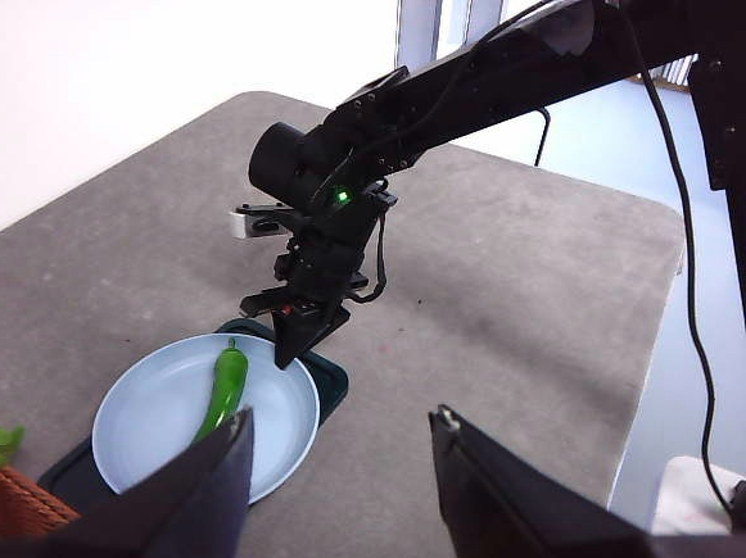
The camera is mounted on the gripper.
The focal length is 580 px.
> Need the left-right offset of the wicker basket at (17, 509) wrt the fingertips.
Best guess: 24.7 cm left.
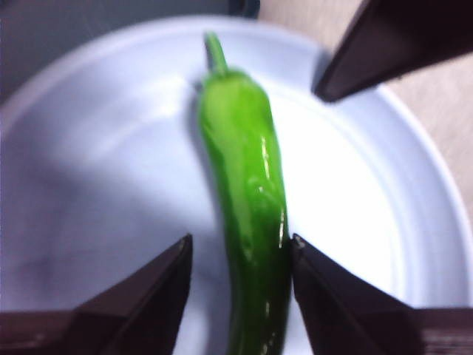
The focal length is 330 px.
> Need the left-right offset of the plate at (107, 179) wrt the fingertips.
Best guess: 7.0 cm left.
